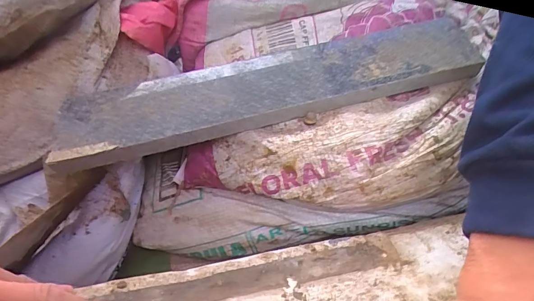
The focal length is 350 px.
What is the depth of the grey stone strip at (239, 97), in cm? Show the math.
Endpoints: (54, 139), (471, 45)
Actual span: about 39.1 cm
Span in the image = sqrt((471 - 54)^2 + (139 - 45)^2) = 427 px
Distance from the camera = focal length * actual span / span in the image = 350 * 39.1 / 427 = 32.0 cm
